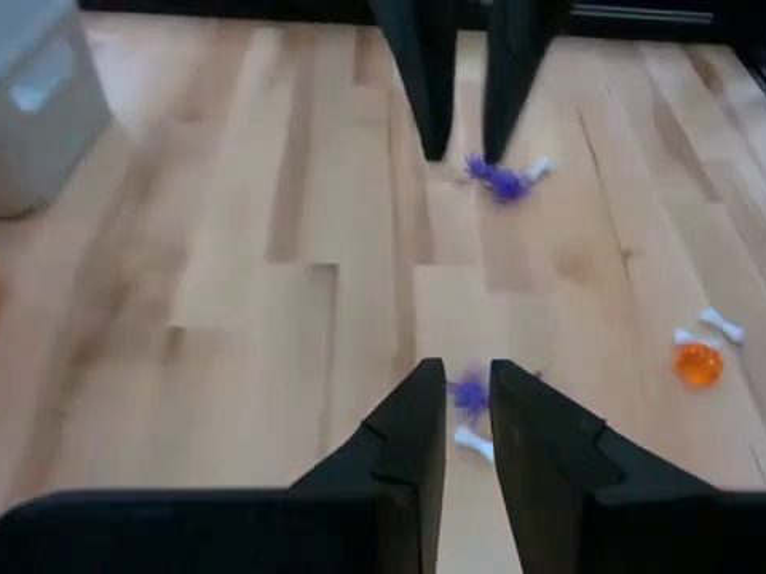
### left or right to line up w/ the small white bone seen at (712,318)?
right

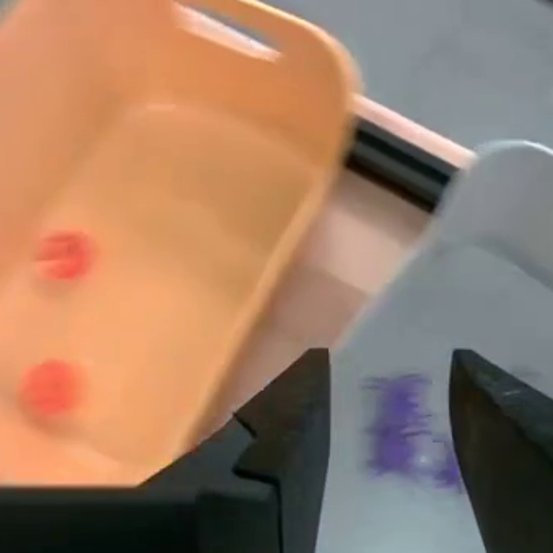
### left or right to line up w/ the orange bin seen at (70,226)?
left

